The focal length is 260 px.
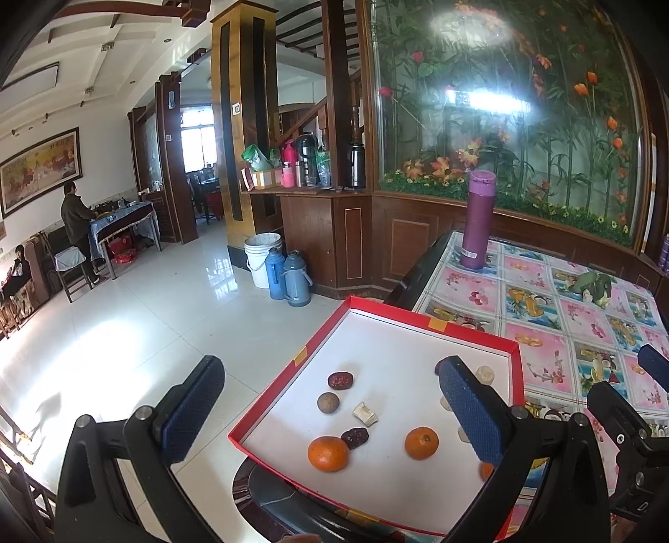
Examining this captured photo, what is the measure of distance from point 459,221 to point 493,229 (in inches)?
7.93

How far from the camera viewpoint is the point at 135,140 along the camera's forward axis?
297.1cm

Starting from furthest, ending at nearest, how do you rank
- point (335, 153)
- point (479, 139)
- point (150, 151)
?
point (150, 151) → point (335, 153) → point (479, 139)

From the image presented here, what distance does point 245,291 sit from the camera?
1.974 m

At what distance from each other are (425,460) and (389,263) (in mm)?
1506

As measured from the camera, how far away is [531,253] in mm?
557

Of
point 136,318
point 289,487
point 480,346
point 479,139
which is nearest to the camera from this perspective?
point 289,487

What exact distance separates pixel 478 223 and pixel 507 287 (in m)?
0.151

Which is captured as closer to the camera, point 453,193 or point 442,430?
point 442,430

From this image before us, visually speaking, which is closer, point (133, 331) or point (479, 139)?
point (479, 139)

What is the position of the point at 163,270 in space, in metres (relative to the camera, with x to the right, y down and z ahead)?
(-1.890, -0.138, 2.453)

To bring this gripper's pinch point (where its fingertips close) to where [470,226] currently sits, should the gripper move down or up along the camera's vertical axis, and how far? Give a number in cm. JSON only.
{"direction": "up", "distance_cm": 15.9}

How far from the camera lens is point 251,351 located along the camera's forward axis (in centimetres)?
139.4

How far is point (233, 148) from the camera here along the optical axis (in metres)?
1.788

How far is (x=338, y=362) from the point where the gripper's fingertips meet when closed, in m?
0.183

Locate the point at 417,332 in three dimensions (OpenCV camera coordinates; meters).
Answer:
(0.120, 0.071, 0.346)

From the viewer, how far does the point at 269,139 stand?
1883 mm

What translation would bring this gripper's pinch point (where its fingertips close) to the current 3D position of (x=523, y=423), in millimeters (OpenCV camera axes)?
(60, 10, -76)

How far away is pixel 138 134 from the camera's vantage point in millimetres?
2939

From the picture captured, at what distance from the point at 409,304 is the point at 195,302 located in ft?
6.198

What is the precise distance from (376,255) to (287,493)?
1.573m

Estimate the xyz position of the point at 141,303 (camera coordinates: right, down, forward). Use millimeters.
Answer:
(-1720, 194, 1856)

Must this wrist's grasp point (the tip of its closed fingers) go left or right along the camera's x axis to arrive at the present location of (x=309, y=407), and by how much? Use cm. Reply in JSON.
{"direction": "left", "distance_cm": 2.3}

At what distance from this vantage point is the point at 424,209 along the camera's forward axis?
4.439 feet

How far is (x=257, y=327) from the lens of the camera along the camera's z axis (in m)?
1.583

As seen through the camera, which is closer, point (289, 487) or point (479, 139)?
point (289, 487)

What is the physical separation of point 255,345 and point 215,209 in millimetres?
3276
